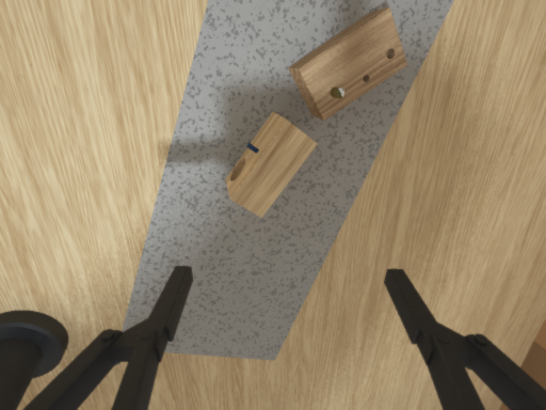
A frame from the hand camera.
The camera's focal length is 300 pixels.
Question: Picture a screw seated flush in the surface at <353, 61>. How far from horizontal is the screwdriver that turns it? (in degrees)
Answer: ~90°

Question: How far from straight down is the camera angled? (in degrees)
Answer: ~28°

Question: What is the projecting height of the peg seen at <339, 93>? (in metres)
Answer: ~0.01 meters

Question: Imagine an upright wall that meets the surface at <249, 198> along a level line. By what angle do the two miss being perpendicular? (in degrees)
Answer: ~0°

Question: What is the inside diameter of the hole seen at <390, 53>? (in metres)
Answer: ~0.01 meters

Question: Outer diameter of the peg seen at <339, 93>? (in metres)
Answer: ~0.01 meters

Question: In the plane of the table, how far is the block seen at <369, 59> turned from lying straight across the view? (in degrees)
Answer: ~31°

